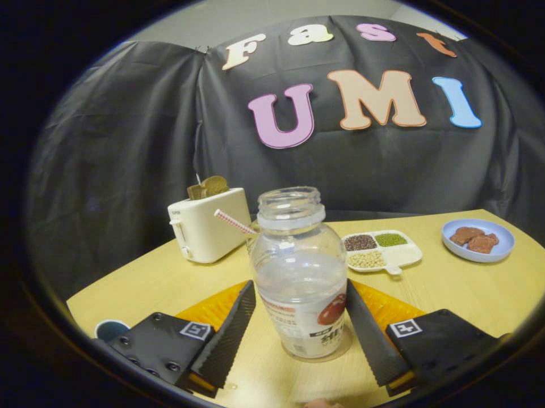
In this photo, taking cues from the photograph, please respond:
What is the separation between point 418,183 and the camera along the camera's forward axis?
508mm

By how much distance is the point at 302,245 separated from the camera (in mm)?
101

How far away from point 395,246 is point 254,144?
702mm

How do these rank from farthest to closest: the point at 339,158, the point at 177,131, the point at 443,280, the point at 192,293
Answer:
the point at 177,131
the point at 339,158
the point at 192,293
the point at 443,280

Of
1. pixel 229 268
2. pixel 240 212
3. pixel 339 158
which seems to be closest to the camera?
pixel 229 268

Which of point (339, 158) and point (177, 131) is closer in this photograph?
point (339, 158)

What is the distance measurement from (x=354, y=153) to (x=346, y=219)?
0.290m

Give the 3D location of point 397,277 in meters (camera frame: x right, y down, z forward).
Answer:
(0.192, 0.134, 0.224)

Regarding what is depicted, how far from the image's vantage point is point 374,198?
0.601m

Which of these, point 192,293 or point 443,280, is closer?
point 443,280

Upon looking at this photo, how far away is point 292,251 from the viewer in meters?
0.100

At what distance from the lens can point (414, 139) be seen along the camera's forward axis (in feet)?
1.557

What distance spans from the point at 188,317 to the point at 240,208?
418 mm

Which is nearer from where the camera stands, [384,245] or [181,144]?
[384,245]

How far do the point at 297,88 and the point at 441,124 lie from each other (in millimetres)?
593

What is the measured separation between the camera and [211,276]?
34.5 centimetres

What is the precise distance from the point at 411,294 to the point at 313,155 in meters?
0.614

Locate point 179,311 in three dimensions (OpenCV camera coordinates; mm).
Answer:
(-165, 196, 228)

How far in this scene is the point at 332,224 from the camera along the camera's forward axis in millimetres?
540

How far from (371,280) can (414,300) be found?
85mm

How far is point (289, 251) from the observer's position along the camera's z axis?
10.0 centimetres

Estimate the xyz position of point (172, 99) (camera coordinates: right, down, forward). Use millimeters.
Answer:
(-565, -633, 728)

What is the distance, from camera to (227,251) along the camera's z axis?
0.433m
